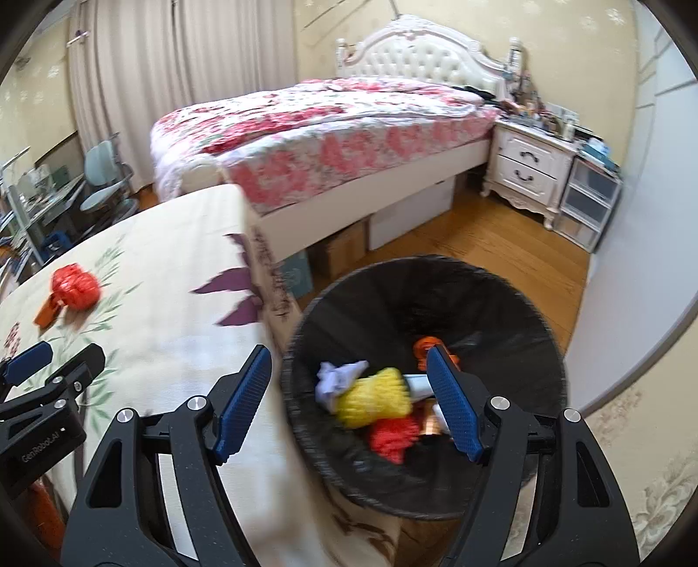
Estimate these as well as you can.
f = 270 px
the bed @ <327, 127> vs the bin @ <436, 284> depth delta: 371 millimeters
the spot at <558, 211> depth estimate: 1273 millimeters
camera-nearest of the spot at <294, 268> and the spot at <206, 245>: the spot at <206, 245>
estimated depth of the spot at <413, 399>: 264 millimeters
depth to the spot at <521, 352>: 254 millimeters
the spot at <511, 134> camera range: 1240 millimeters
